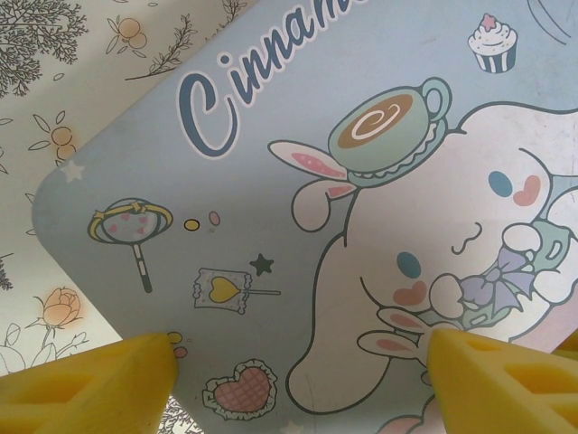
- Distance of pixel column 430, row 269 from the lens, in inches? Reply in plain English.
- In camera coordinates, pixel column 430, row 269 has a depth of 3.8 in.
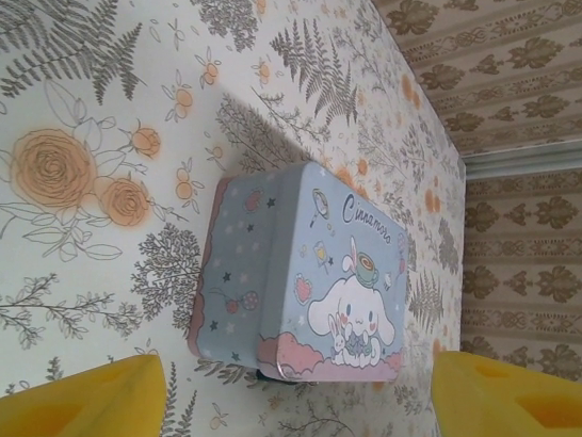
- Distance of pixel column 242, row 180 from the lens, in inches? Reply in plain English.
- In camera coordinates, pixel column 242, row 180 has a depth of 11.0 in.
